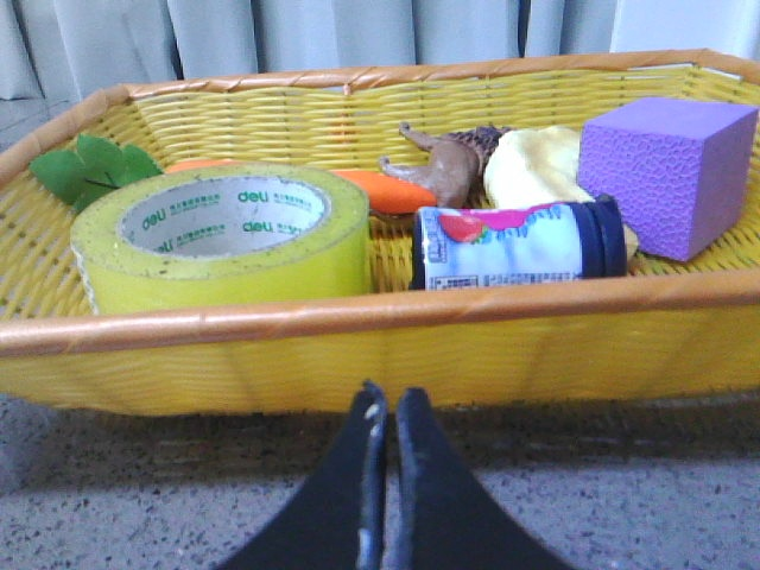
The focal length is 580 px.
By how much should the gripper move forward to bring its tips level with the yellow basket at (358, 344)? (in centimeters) 4.1
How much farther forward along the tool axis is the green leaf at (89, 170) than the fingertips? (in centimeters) 19.5
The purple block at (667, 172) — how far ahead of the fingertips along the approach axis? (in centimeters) 16.4
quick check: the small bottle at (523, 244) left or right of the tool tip right
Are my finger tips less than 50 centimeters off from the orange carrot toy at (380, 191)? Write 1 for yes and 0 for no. 1
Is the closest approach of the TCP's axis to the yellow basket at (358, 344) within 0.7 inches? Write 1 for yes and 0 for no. 1
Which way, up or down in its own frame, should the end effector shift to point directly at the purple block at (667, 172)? up
